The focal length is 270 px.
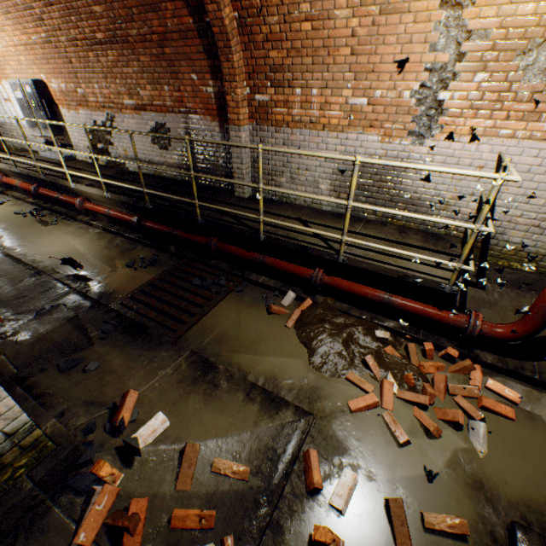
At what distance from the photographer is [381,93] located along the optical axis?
145 inches

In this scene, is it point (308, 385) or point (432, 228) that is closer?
point (308, 385)

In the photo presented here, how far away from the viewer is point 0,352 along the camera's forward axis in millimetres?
2600

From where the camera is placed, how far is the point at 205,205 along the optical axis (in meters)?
4.45

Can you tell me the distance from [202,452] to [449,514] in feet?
6.92

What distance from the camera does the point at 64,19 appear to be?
5258 mm

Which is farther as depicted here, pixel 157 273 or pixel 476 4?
pixel 157 273

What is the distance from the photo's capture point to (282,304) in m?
4.35

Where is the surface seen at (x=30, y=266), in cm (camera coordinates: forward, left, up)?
(492, 438, 12)

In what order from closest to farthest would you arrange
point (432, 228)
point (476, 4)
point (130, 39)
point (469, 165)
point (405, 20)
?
point (476, 4) → point (405, 20) → point (469, 165) → point (432, 228) → point (130, 39)

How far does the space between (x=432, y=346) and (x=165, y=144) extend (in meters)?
6.35

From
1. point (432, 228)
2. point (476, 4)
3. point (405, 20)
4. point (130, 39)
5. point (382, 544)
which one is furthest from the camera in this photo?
point (130, 39)

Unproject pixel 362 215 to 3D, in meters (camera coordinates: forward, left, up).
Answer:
(4.70, -1.54, 0.99)

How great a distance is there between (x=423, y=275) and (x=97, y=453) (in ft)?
12.1

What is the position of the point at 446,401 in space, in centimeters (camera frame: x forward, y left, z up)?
(304, -193, -143)

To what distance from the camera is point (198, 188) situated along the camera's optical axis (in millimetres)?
5934

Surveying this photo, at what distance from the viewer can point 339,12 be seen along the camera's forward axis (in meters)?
3.34

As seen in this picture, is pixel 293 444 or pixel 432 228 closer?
pixel 293 444

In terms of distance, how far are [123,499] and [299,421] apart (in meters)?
1.55

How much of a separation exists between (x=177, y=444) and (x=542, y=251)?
16.5ft

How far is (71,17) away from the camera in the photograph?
5.15 meters

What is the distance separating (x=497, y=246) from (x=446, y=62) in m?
2.52

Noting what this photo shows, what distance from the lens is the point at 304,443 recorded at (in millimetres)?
2662
